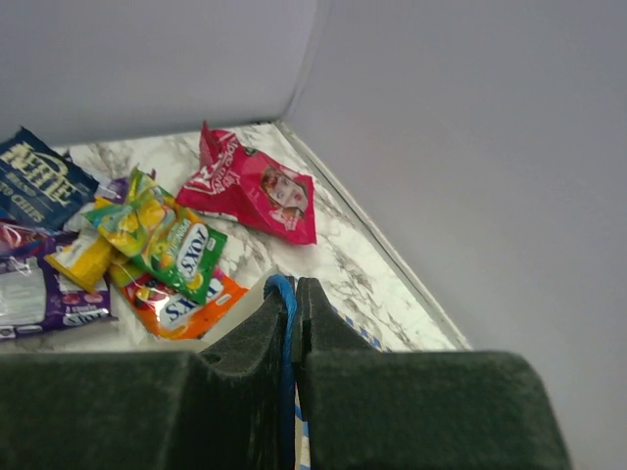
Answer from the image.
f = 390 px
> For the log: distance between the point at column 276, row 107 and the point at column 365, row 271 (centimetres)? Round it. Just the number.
43
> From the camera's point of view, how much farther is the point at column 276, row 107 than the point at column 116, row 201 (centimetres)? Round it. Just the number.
33
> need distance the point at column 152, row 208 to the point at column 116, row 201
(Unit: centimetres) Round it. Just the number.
7
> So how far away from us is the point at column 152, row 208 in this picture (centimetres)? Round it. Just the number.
49
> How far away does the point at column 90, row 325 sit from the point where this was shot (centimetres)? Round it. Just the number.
45
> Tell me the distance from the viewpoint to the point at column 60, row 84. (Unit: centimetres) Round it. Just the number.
56
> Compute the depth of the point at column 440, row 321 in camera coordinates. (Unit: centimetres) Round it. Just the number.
66
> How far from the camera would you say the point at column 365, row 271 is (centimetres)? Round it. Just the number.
67
